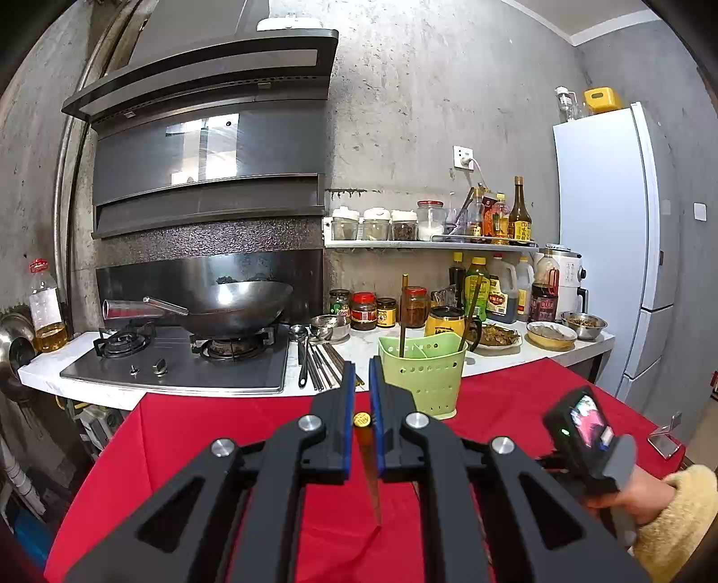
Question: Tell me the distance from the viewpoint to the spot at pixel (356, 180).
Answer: Estimated at 85.2 cm.

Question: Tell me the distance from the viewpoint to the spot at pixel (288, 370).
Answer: Estimated at 62.2 cm.

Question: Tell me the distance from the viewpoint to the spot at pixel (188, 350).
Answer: Estimated at 66.3 cm.

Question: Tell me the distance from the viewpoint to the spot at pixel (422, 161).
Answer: Estimated at 87.0 cm.

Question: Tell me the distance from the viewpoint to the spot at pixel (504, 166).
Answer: Estimated at 92.5 cm.

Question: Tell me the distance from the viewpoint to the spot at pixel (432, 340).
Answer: Estimated at 48.0 cm.

